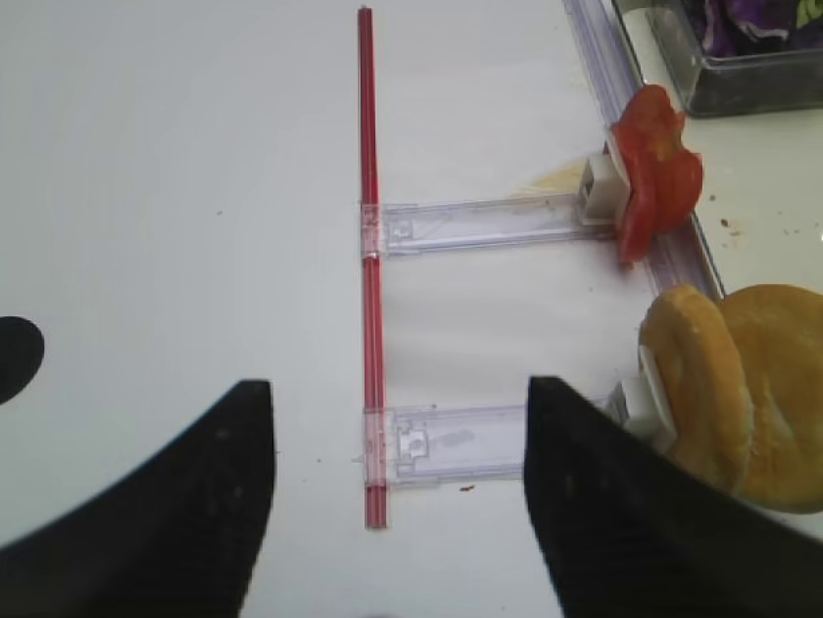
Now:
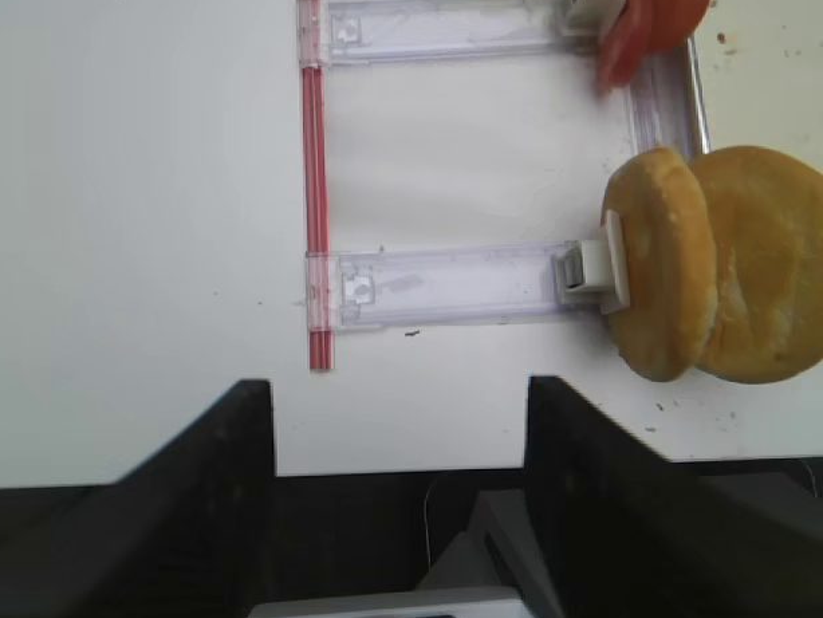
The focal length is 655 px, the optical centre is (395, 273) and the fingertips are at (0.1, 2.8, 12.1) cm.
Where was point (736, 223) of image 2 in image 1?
[762, 350]
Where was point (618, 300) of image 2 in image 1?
[666, 431]
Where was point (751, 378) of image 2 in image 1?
[812, 504]
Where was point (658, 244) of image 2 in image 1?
[689, 362]
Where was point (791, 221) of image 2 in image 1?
[810, 338]
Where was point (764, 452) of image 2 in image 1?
out of view
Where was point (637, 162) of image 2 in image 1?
[659, 299]
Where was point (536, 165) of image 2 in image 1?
[573, 329]
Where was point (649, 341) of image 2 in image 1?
[699, 458]
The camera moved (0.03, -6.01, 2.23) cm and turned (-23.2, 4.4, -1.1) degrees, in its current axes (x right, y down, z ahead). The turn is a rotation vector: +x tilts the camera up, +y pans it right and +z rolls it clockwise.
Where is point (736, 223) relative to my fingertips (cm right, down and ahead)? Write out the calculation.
Same point in image 1: (762, 350)
Lens distortion: small
Without the rotation = (762, 350) rotated by (23.2, -4.4, 1.1) degrees = (710, 88)
Disparity in y = 88 − 223 = -135 px
Pixels from centre = 88 − 273 = -185 px
Depth = (focal length × move down − pixels from centre × move ahead) ÷ disparity = (655 × (-6.01) − (-185) × 2.23) ÷ (-135) = (-3936.55 − (-412.55)) ÷ (-135) = -3524 ÷ (-135) = 26.1 cm
Right of the camera ≈ 13.4 cm
Down from the camera ≈ -2.0 cm
Offset = (right, down, depth) − fingertips = (13.4, -2.0, 26.1) − (0.1, 2.8, 12.1) = (13.3, -4.8, 14.0) cm
Would the fingertips close on that exact spot? no
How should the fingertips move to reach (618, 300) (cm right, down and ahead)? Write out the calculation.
Same point in image 1: (666, 431)
Lens distortion: small
Without the rotation = (666, 431) rotated by (23.2, -4.4, 1.1) degrees = (604, 166)
Disparity in y = 166 − 300 = -134 px
Pixels from centre = 166 − 273 = -107 px
Depth = (focal length × move down − pixels from centre × move ahead) ÷ disparity = (655 × (-6.01) − (-107) × 2.23) ÷ (-134) = (-3936.55 − (-238.61)) ÷ (-134) = -3697.94 ÷ (-134) = 27.6 cm
Right of the camera = (x − centre x) × depth ÷ focal length = (618 − 395) × 27.6 ÷ 655 = 9.4 cm
Down from the camera = (y − centre y) × depth ÷ focal length = (300 − 273) × 27.6 ÷ 655 = 1.1 cm
Offset = (right, down, depth) − fingertips = (9.4, 1.1, 27.6) − (0.1, 2.8, 12.1) = (9.3, -1.7, 15.5) cm
Would the fingertips close on that exact spot? no
